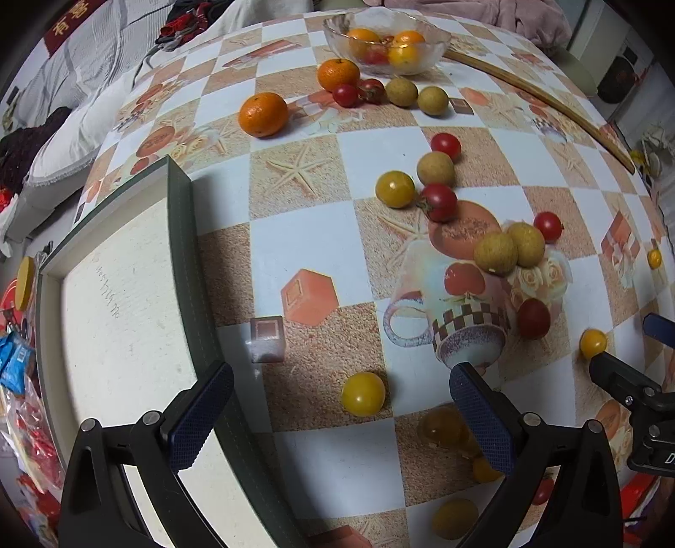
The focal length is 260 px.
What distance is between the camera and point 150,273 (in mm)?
148

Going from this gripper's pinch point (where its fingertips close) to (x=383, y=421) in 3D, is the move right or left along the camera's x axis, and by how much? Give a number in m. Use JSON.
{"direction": "right", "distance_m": 0.023}

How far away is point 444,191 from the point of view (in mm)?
131

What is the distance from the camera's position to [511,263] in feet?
0.393

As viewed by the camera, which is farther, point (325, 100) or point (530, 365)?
point (325, 100)

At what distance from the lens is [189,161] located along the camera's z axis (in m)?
0.176

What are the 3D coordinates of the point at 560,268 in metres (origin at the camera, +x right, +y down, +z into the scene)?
(0.156, -0.014, 0.135)

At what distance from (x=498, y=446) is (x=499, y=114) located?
0.265 meters

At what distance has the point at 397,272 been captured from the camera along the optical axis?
0.142 m

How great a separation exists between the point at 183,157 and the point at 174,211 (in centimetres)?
9.6

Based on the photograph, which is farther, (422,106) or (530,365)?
(422,106)

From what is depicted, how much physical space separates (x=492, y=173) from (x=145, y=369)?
0.917ft

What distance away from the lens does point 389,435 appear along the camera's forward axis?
121 millimetres

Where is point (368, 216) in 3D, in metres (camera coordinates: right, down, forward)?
(0.017, -0.043, 0.151)

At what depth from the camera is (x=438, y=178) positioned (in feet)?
0.453

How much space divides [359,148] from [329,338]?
13.0 cm

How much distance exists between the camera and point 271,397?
0.426ft

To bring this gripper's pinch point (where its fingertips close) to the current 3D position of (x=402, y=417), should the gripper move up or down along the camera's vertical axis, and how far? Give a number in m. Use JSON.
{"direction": "down", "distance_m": 0.034}

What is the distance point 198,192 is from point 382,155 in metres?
0.138

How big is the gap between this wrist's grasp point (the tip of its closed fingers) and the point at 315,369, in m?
0.015

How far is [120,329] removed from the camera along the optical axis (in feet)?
0.455

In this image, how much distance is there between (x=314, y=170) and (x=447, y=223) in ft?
0.307

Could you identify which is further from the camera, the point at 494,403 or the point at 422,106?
the point at 422,106

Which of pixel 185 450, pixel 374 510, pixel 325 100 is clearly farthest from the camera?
pixel 325 100

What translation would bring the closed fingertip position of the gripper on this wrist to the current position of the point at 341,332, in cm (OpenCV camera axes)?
(0.1, -1.1, 0.5)

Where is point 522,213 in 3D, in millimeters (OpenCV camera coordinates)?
(130, -53, 147)

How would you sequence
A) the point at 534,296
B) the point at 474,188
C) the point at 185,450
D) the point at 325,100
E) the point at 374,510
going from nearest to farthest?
1. the point at 185,450
2. the point at 374,510
3. the point at 534,296
4. the point at 474,188
5. the point at 325,100
